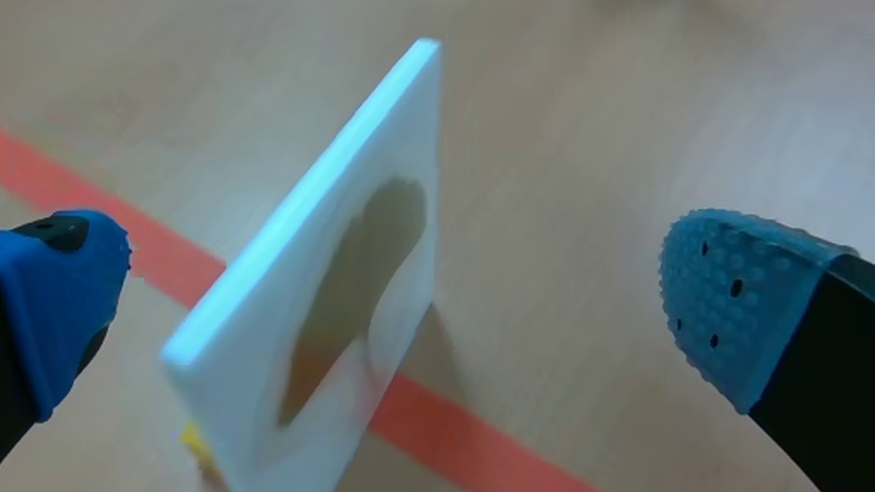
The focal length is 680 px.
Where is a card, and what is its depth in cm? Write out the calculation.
Pixel: (318, 316)
Endpoints: (220, 472), (440, 70)
Span in pixels = sqrt((440 - 220)^2 + (472 - 70)^2) = 458 px
Actual span ≈ 8.8 cm
Depth = focal length * actual span / span in pixels = 680 * 8.8 / 458 = 13.1 cm
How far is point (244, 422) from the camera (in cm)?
11.2
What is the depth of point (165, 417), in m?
0.192
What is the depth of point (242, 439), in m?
0.113
